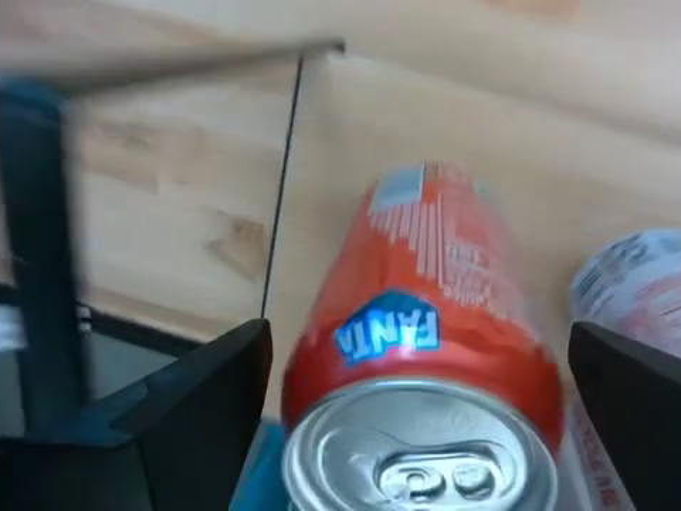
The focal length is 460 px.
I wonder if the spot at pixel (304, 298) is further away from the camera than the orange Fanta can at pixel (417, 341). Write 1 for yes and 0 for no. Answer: 1
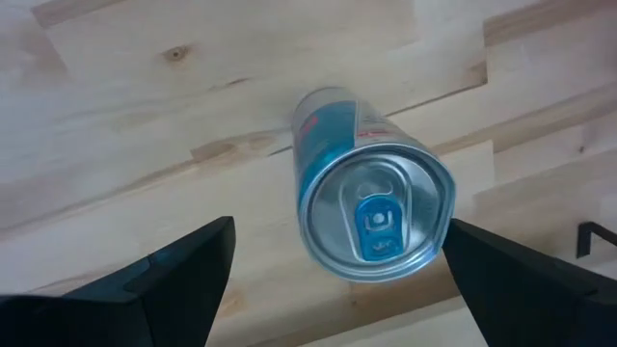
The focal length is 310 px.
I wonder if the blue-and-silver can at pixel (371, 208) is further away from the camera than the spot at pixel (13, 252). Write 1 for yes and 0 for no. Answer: 0
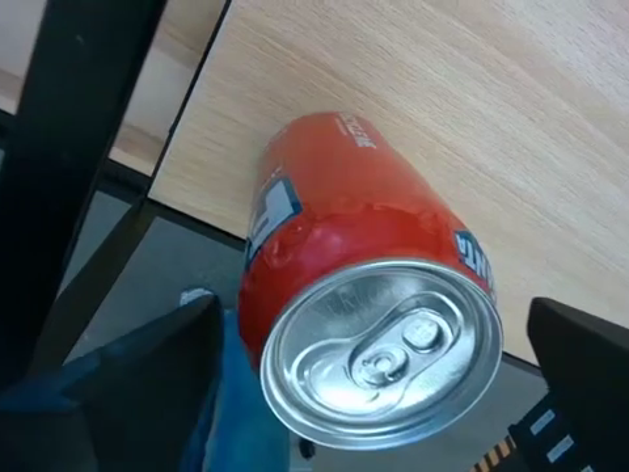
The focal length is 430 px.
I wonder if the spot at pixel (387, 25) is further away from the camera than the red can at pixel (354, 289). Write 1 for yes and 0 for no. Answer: 1
